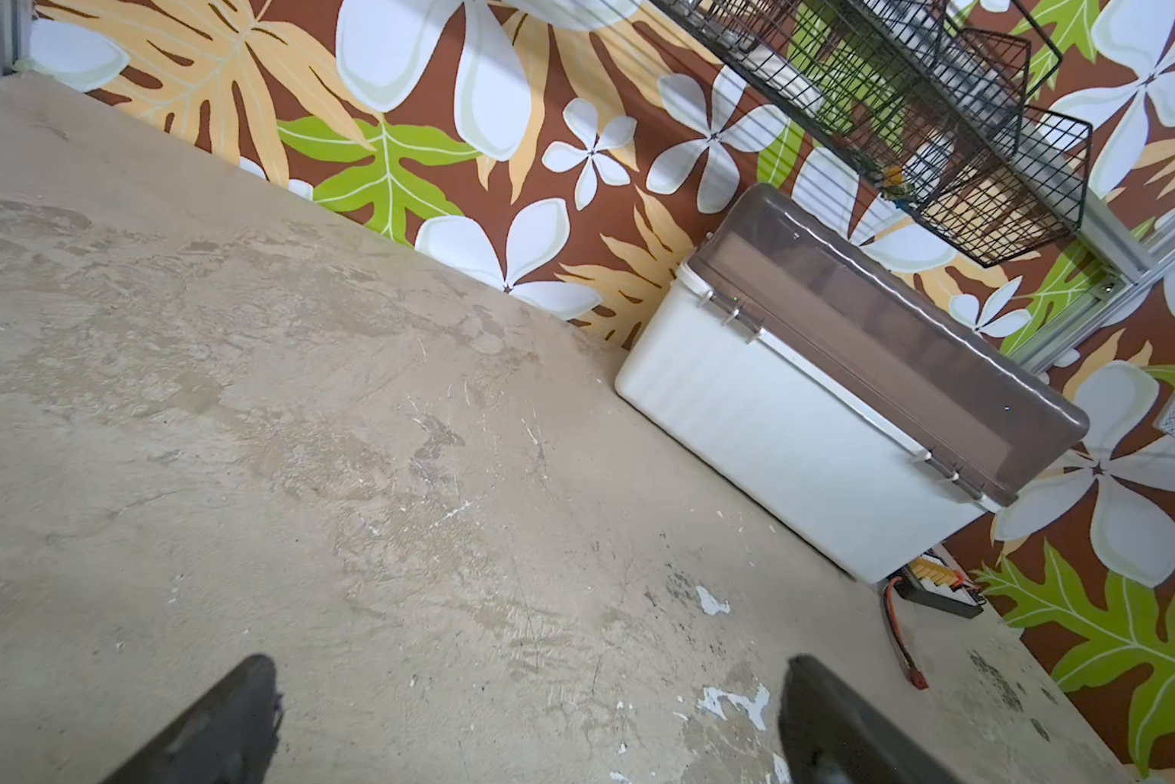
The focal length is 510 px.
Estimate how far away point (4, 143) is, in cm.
33.3
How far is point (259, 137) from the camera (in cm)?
49.1
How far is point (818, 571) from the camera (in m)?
0.482
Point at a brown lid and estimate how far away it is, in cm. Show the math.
Pixel: (992, 423)
Opposite edges: (719, 228), (1048, 466)
Apparent size = √((1048 - 719)² + (466 - 228)²) = 406 px
Actual size ≈ 31.9 cm
Distance = focal length · actual size / apparent size = 510 · 31.9 / 406 = 40.1 cm
